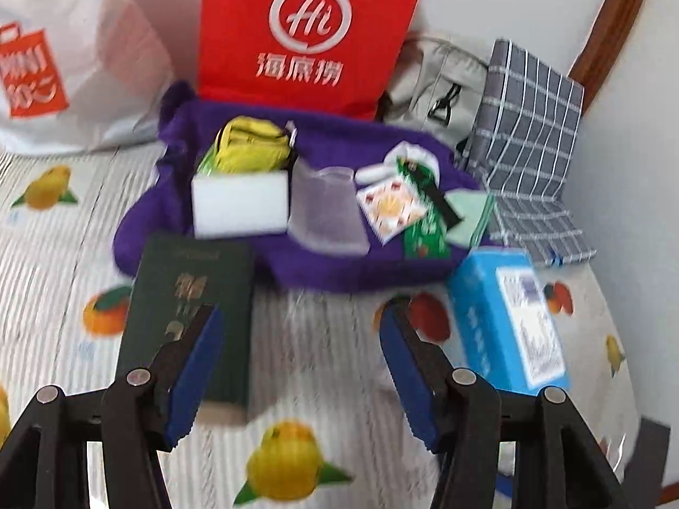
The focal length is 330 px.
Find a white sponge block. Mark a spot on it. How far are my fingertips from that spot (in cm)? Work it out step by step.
Where the fingertips would meet: pixel (300, 314), depth ≈ 13.1 cm
White sponge block: pixel (240, 202), depth ≈ 26.7 cm
Ahead = object depth − fingertip depth = 26.7 − 13.1 = 13.6 cm
Right of the fingertips ≈ -5.0 cm
Down from the fingertips ≈ -5.6 cm
Straight-line distance = √(ahead² + right² + down²) = √(13.6² + (-5.0)² + (-5.6)²) = 15.5 cm
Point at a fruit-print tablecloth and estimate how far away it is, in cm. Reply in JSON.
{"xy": [38, 285], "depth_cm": 21.9}
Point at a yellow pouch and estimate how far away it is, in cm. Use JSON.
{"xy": [250, 146], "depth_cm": 27.1}
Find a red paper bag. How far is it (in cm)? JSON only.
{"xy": [307, 6], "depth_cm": 28.0}
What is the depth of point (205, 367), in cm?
9.5
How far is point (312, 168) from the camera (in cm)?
36.5
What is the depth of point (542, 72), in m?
0.333
